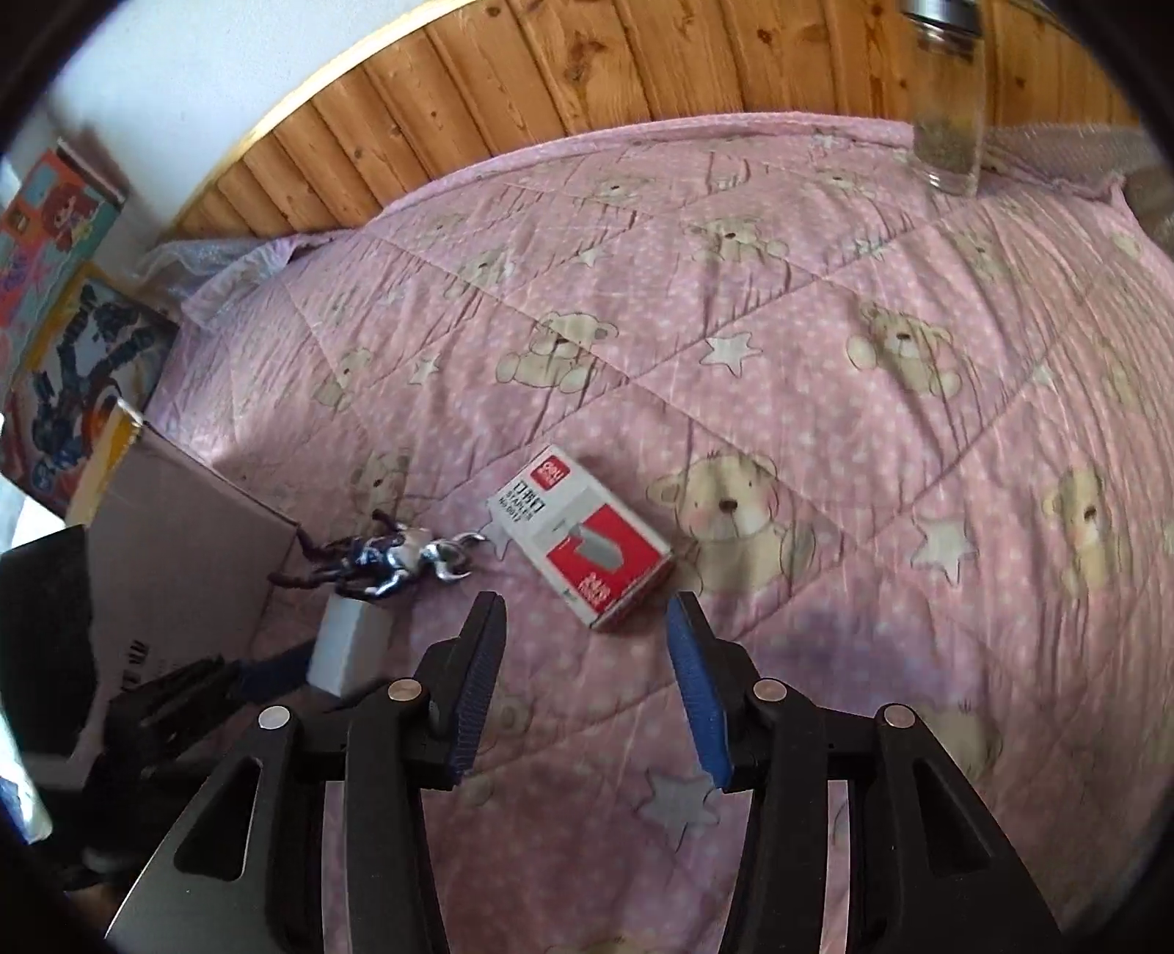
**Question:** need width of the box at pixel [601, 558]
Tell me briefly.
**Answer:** About 3.7 cm, judging by the image.

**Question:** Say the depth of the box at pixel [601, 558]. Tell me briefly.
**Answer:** It's roughly 15.0 cm from the lens.

